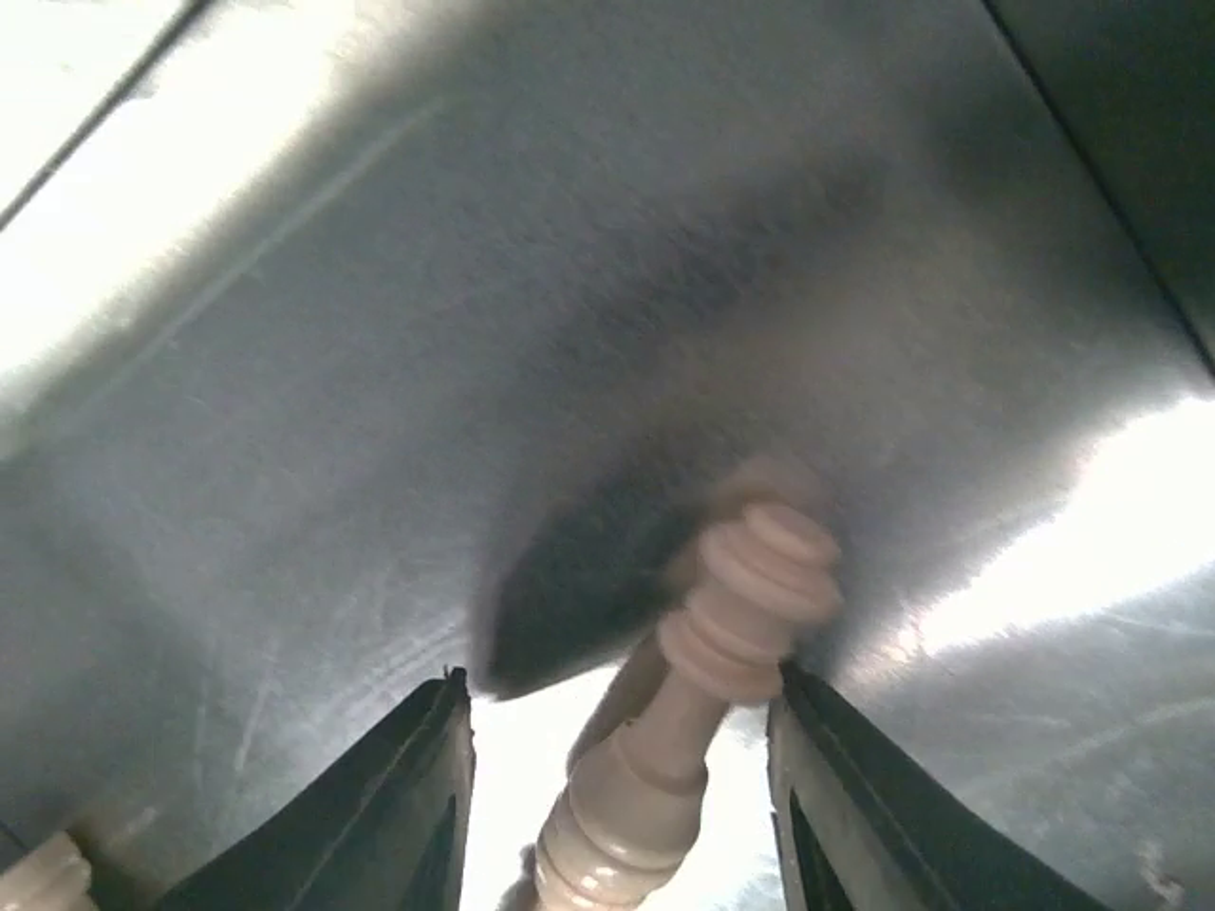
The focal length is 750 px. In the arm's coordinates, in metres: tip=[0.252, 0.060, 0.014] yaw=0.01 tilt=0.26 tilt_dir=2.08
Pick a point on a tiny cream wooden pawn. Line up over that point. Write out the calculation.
Tiny cream wooden pawn: at (621, 826)
Spot straight below the gripper: (621, 716)
Gap right in the picture ≈ 0.002 m
Gap up in the picture ≈ -0.006 m
Picture right, in the arm's axes = (cos(yaw), sin(yaw)) = (cos(0.01), sin(0.01)) = (1.000, 0.010)
Picture up, in the arm's axes = (-sin(yaw), cos(yaw)) = (-0.010, 1.000)
Move = gap right × picture right + gap up × picture up = 0.002 × (1.000, 0.010) + (-0.006) × (-0.010, 1.000) = (0.002, -0.006) m
Goal = tip + move = (0.252, 0.060) + (0.002, -0.006) = (0.254, 0.054) m
Distance to move = √(0.002² + (-0.006)²) = 0.006 m
Lined up before moving (within 0.02 m)? 0.006 < 0.02, so yes
